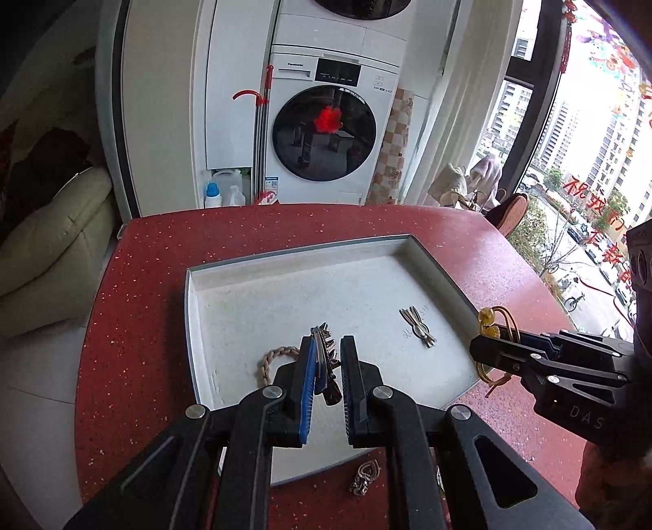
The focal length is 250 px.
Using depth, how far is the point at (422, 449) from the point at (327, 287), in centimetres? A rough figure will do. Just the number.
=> 24
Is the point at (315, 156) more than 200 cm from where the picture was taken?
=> No
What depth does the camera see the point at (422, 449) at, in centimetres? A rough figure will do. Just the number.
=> 5
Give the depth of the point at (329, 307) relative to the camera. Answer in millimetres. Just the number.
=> 271
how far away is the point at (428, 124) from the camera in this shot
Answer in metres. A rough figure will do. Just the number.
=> 1.25
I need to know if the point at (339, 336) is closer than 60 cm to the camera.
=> Yes
